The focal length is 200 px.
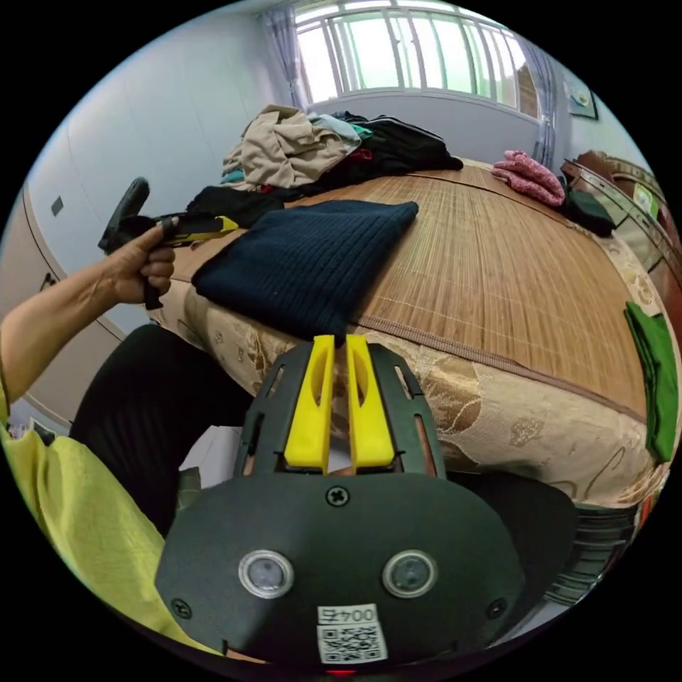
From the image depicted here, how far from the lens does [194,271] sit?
409mm

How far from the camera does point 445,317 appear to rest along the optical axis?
0.223 m

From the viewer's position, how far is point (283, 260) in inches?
9.73

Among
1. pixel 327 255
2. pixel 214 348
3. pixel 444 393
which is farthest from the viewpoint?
pixel 214 348

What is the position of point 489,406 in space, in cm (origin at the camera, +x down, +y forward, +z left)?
(6.2, 16.4, -15.5)

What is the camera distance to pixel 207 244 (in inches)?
19.94

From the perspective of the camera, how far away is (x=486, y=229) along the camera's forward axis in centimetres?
33.5

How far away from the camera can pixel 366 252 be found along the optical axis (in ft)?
0.781

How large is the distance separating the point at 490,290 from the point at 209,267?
1.542ft

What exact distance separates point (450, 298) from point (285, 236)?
0.856ft

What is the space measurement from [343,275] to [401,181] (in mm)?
652

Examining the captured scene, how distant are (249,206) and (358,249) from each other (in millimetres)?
499

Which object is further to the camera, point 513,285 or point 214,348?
point 214,348

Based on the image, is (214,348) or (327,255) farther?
(214,348)

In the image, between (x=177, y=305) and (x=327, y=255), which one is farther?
(x=177, y=305)

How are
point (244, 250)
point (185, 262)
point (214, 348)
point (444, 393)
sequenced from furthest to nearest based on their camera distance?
point (185, 262) → point (214, 348) → point (244, 250) → point (444, 393)

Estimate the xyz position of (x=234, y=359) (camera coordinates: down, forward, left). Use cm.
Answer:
(2.5, 33.4, 18.9)

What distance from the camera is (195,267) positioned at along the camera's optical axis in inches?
16.71

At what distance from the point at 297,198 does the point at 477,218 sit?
560 mm

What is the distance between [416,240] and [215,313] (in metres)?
0.392

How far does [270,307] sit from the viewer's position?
23.4cm

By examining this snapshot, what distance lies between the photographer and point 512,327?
200mm

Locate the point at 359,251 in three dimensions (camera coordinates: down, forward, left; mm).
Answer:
(-120, 236, -27)
